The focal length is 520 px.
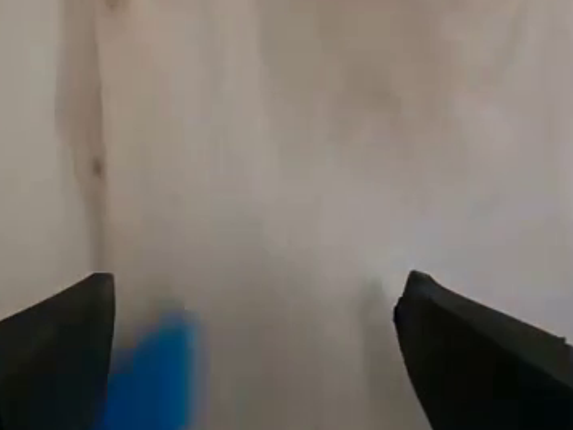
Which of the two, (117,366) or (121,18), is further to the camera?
(121,18)

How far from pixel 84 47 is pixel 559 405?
13.9cm

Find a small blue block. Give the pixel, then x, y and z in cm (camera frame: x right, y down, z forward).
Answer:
(146, 393), at (-3.3, 4.3, 12.1)

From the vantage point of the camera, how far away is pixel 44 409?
0.066 metres

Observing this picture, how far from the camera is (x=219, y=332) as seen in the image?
130 millimetres

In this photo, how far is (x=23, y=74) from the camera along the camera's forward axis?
0.466 feet

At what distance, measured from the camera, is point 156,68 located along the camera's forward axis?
5.65 inches

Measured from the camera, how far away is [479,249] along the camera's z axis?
136 mm

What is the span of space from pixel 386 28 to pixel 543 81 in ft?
0.140

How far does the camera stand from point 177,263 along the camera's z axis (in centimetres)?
13.3

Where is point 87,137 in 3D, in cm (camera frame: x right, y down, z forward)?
(-5.6, -2.2, 13.9)

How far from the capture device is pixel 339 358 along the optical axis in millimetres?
130

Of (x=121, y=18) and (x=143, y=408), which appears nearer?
(x=143, y=408)

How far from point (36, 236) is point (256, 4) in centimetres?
9.0

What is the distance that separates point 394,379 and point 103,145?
0.096 metres

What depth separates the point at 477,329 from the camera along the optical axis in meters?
0.085

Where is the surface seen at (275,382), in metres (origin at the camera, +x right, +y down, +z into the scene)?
(-0.003, 0.041, 0.128)
